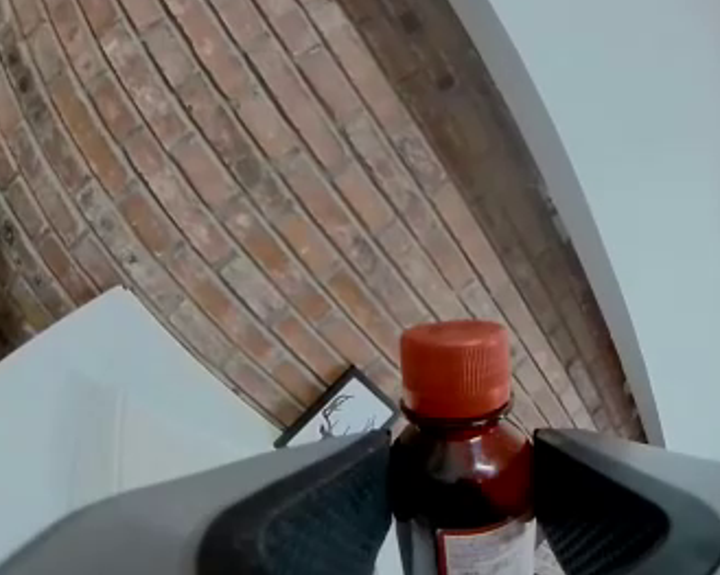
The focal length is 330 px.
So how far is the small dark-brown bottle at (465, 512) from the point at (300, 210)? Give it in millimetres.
From the small dark-brown bottle at (465, 512) to the point at (300, 210) it is 506 millimetres.

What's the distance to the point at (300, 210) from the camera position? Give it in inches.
From where the picture was taken, the point at (300, 210) is about 21.2 inches away.

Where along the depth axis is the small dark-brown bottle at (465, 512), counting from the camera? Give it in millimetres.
Measured from the camera, the small dark-brown bottle at (465, 512) is 89 millimetres away.

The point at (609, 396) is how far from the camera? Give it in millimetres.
In this image, the depth of the point at (609, 396) is roughly 772 millimetres.

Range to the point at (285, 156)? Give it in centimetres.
Measured from the camera, the point at (285, 156) is 51.4 centimetres away.

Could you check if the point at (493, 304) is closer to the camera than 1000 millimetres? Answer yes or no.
Yes

